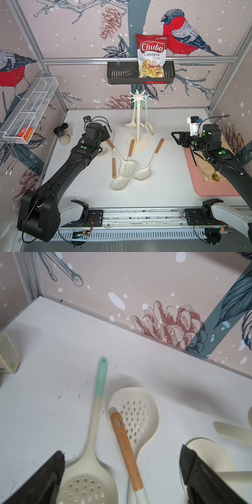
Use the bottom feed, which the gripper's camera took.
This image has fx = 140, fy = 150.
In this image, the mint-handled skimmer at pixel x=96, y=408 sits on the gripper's left.
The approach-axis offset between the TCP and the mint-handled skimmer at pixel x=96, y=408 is 182 mm.
